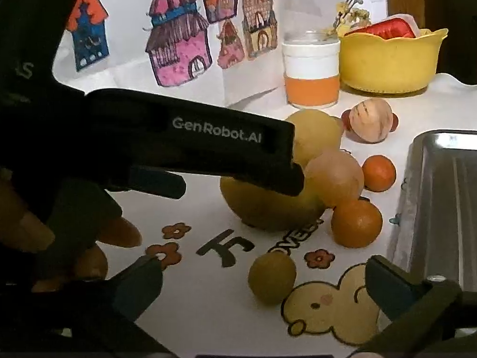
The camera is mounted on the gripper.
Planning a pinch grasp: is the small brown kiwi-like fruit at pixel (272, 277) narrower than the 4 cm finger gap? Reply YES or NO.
YES
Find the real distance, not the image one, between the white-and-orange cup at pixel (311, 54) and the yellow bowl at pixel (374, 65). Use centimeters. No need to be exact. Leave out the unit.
10
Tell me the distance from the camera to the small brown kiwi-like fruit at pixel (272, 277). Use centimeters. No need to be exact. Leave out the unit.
18
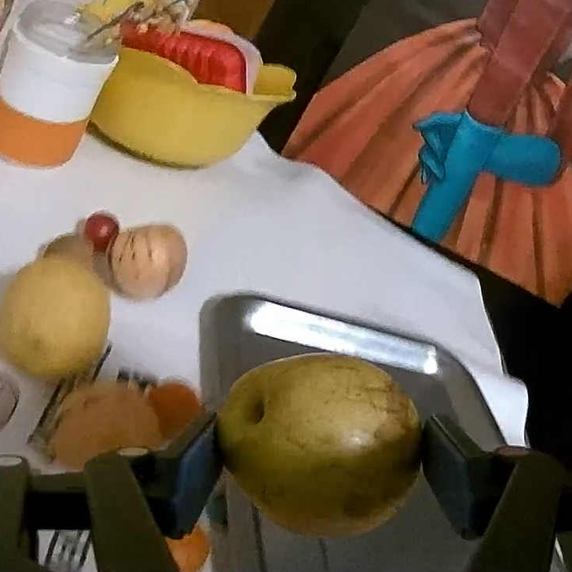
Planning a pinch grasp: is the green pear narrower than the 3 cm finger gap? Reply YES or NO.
NO
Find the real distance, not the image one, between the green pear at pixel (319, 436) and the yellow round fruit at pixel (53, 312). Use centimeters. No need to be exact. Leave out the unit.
16
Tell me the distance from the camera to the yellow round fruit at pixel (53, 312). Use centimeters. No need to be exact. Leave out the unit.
23
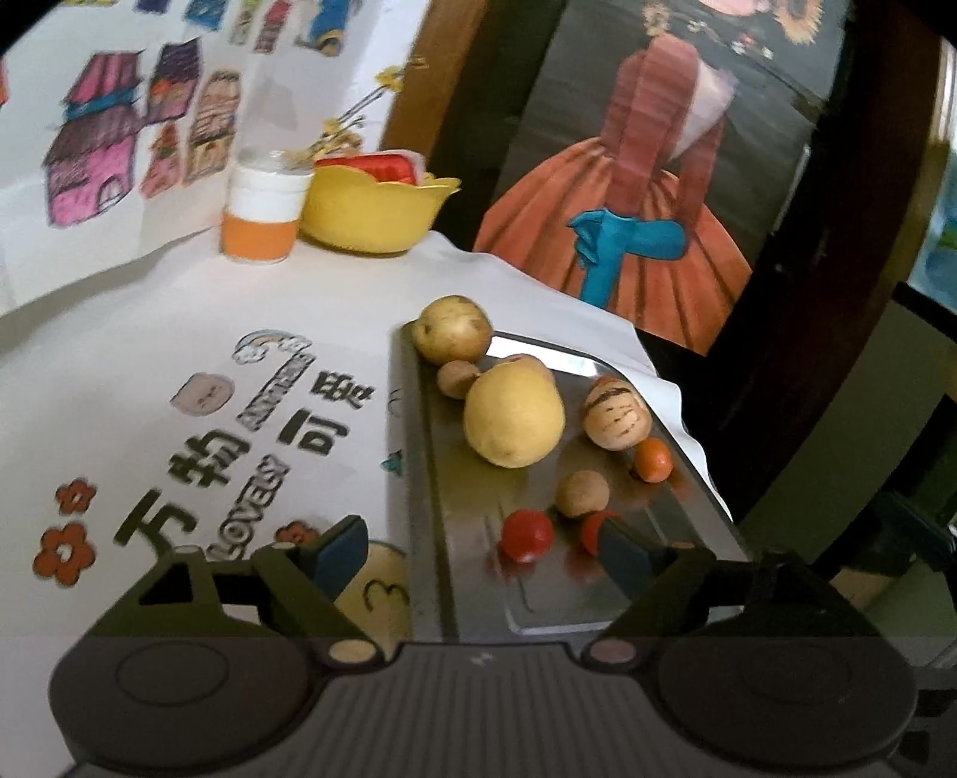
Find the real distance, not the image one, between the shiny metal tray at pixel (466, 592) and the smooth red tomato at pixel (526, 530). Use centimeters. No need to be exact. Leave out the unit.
4
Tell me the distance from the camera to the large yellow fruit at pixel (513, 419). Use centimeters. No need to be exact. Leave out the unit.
23
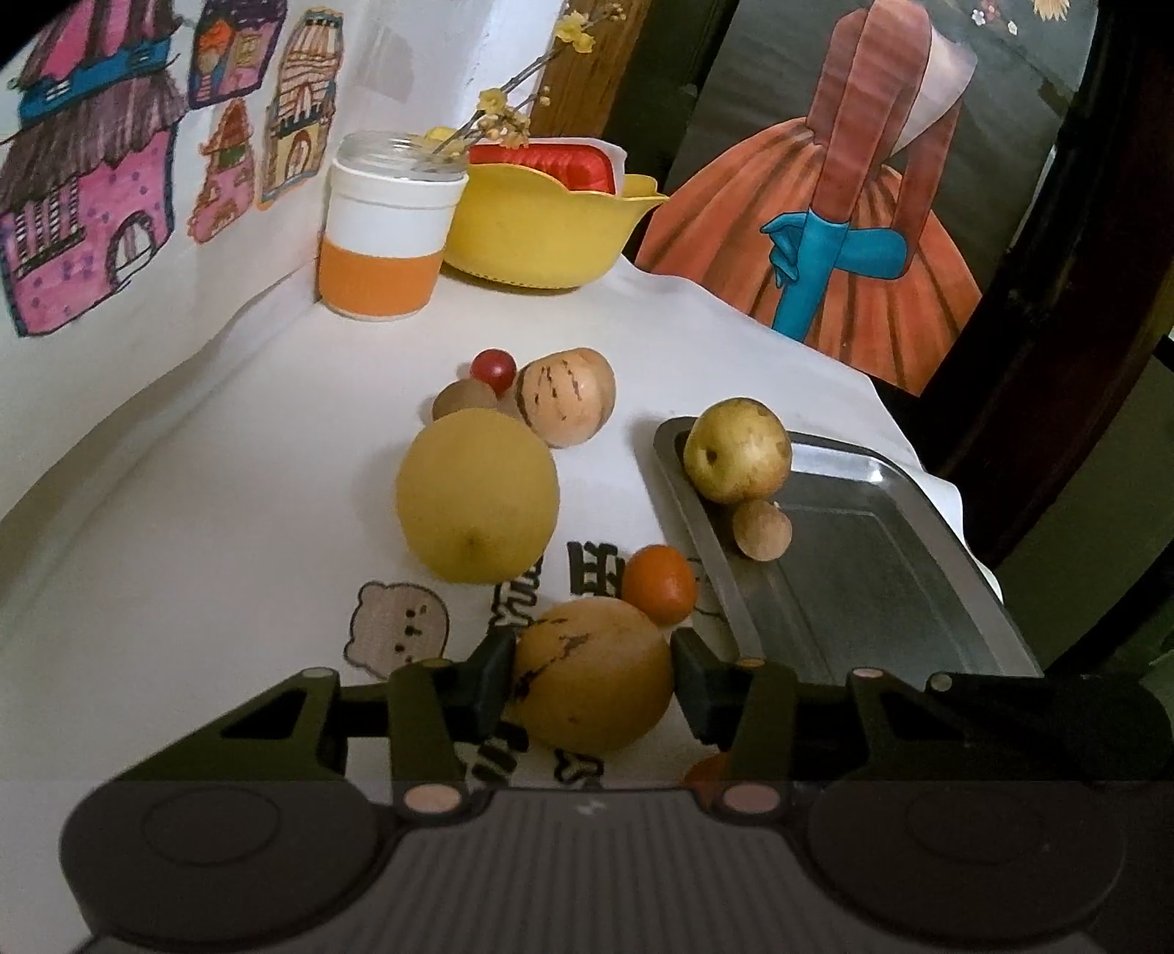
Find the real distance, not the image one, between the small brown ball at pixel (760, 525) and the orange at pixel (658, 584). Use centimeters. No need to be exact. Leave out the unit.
7
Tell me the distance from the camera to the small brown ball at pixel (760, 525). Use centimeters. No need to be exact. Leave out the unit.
23
